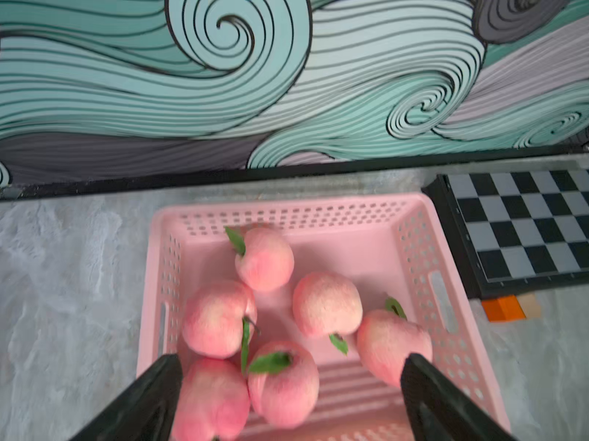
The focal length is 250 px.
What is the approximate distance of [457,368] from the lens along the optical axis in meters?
0.282

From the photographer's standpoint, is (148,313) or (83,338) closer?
(148,313)

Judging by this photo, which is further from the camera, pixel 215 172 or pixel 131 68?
pixel 215 172

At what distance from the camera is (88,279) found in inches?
12.13

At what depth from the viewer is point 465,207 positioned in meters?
0.384

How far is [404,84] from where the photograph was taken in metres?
0.356

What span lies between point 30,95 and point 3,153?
11.2cm

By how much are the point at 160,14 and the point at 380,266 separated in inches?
15.15

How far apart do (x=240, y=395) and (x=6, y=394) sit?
26.0 centimetres

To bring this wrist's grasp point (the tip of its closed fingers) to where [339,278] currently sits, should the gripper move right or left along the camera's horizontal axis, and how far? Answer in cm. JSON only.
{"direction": "right", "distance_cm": 5.5}

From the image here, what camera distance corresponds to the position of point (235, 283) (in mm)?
271

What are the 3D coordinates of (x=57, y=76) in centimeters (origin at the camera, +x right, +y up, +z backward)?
(-25.6, 14.6, -26.2)

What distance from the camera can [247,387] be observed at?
249 millimetres

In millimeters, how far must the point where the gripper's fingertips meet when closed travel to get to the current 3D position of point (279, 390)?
172

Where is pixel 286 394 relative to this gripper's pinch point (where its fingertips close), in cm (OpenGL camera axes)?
(-0.6, -10.3, -13.8)

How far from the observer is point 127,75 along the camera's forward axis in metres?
0.275

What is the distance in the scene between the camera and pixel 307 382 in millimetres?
241

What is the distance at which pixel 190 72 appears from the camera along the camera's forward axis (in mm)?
286

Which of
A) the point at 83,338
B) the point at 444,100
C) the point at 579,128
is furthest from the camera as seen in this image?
the point at 579,128

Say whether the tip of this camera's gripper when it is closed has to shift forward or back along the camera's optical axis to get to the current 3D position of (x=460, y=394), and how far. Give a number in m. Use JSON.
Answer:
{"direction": "back", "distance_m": 0.022}

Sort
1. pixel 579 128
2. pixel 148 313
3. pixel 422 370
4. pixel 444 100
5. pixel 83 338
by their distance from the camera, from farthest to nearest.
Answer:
pixel 579 128, pixel 444 100, pixel 83 338, pixel 148 313, pixel 422 370

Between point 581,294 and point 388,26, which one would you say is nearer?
point 388,26

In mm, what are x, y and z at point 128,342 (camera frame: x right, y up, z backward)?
(-198, -137, -288)

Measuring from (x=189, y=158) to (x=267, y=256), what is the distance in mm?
211

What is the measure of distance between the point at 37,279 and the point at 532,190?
72.5 centimetres

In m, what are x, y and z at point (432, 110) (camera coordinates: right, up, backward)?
(0.221, 0.165, -0.405)

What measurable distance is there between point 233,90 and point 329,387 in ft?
1.188
